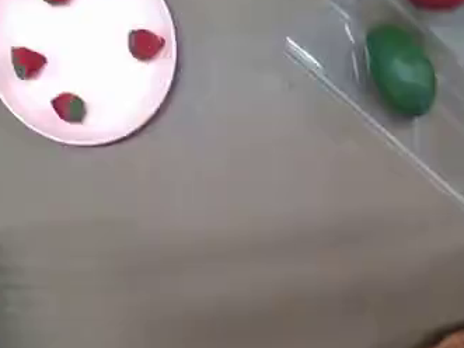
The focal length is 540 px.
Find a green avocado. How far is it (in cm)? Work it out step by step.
Pixel: (400, 69)
Edge pixels: (378, 25), (423, 114)
Span in pixels = √((423 - 378)² + (114 - 25)²) = 100 px
Physical span ≈ 9.7 cm
Distance = focal length × physical span / span in pixels = 540 × 9.7 / 100 = 52.4 cm
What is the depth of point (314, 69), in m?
0.591
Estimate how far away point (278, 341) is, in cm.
65.8
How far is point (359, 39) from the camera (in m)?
0.586
